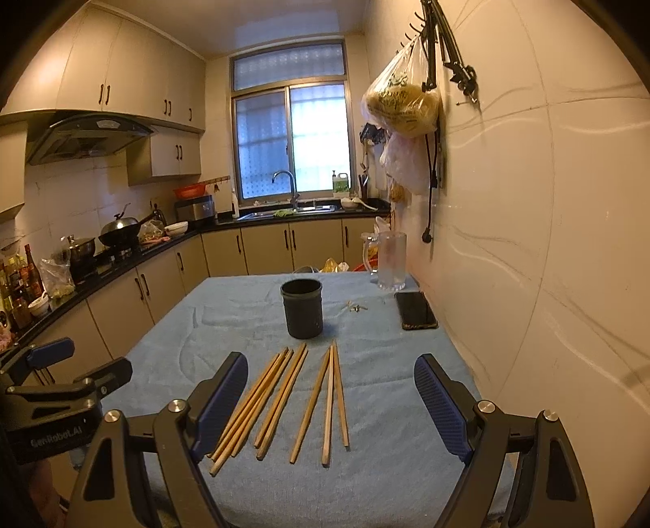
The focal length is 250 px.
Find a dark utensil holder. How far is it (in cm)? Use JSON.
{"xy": [308, 299], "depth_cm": 45.7}
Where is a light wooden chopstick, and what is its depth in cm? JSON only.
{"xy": [326, 358], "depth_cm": 42.7}
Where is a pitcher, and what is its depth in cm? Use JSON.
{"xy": [389, 243], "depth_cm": 62.7}
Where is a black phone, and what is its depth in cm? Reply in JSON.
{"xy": [416, 314], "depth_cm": 53.3}
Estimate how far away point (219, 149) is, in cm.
194.2
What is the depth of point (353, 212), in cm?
163.3
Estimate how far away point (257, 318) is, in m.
0.566
